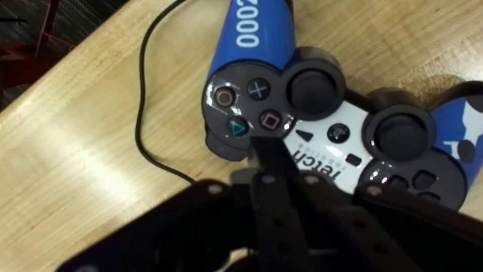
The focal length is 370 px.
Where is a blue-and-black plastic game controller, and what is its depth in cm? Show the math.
Pixel: (399, 143)
Edge pixels: (215, 51), (474, 179)
Size in pixels = sqrt((474 - 215)^2 + (179 - 51)^2) = 289 px
Physical size ≈ 13.4 cm
Distance = focal length * physical size / size in pixels = 370 * 13.4 / 289 = 17.2 cm
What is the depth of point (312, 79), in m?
0.165
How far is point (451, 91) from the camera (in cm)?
18.8
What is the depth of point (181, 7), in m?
0.223
